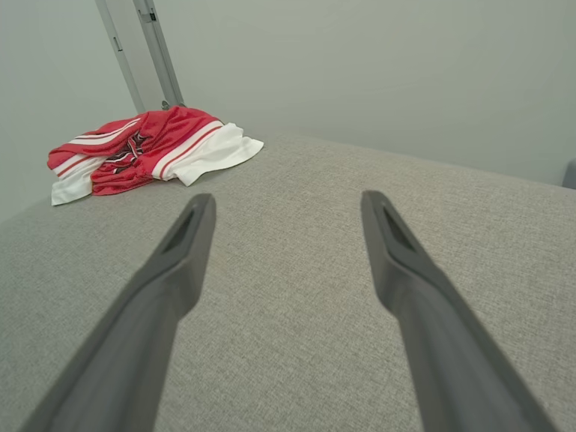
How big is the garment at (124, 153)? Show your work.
Physical size ~ 24.1 cm
Edges: (48, 165), (246, 136)
Size in the image = sqrt((246 - 48)**2 + (165 - 136)**2) = 200 px
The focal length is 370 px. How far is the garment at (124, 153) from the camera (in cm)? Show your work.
Distance = focal length * physical size / size in the image = 370 * 24.1 / 200 = 44.6 cm
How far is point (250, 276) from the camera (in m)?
0.286
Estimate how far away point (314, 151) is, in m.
0.453
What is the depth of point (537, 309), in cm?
22.2
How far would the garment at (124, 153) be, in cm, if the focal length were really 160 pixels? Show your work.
Distance = focal length * physical size / size in the image = 160 * 24.1 / 200 = 19.3 cm
